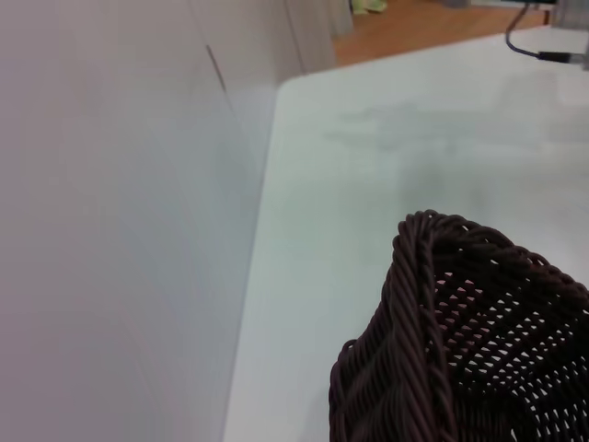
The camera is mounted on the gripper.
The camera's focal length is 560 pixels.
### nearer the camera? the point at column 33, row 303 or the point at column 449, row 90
The point at column 33, row 303.

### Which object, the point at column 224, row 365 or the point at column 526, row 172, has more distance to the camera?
The point at column 526, row 172.

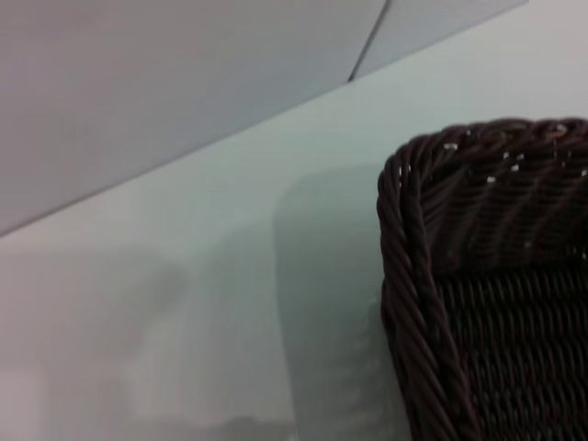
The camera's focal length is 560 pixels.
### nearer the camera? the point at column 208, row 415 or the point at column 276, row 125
The point at column 208, row 415.

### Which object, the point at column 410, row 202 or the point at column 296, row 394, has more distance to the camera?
The point at column 296, row 394.

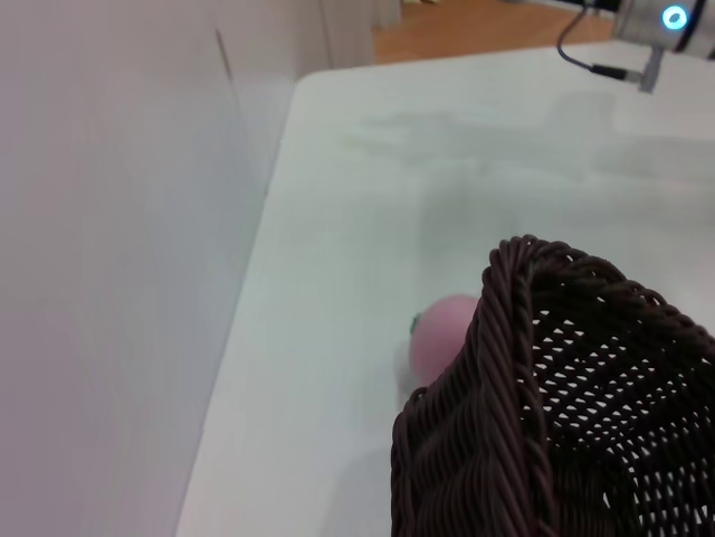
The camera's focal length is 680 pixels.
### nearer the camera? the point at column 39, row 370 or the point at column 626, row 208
The point at column 39, row 370.

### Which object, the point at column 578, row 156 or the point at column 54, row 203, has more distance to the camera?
The point at column 578, row 156.

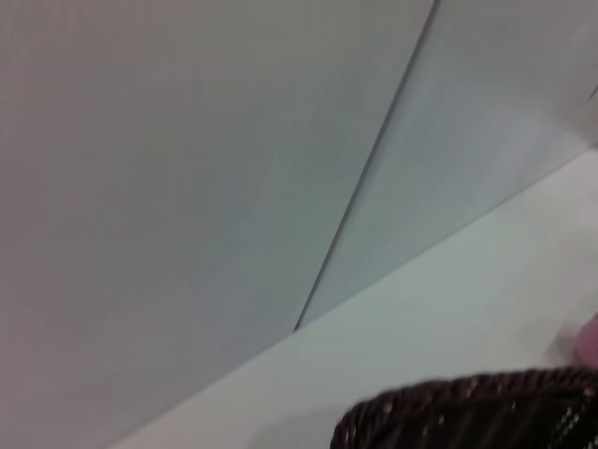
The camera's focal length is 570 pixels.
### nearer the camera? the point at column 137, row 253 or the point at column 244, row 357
The point at column 137, row 253.

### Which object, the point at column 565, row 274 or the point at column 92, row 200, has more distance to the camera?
The point at column 565, row 274.

